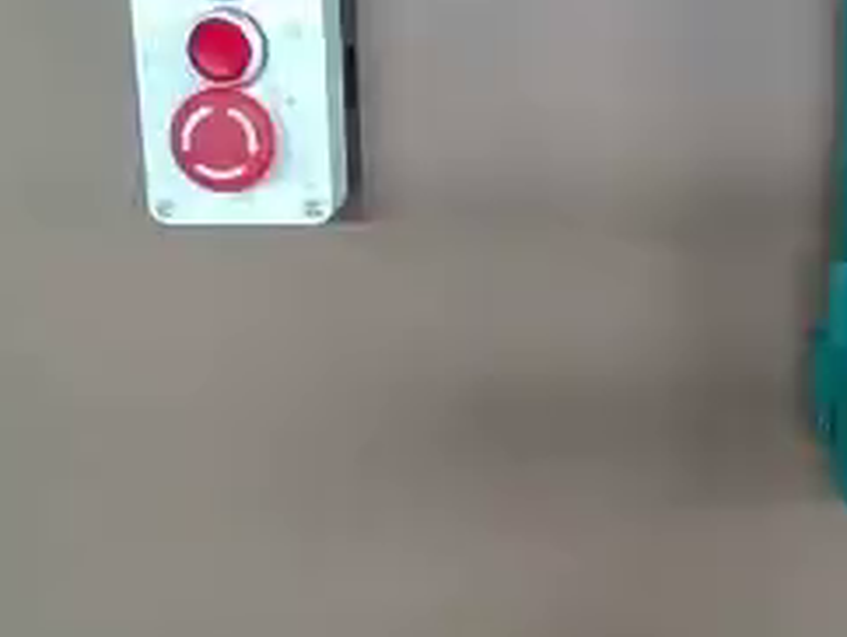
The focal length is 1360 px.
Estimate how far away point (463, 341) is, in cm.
60.3
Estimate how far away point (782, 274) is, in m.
0.594
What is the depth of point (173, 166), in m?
0.510
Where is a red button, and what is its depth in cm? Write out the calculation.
Position in the image: (222, 131)
Opposite edges: (173, 140), (274, 140)
Size in pixels = 274 - 173 = 101 px
True size ≈ 3.6 cm
Depth = focal length · true size / size in pixels = 1360 · 3.6 / 101 = 48.5 cm
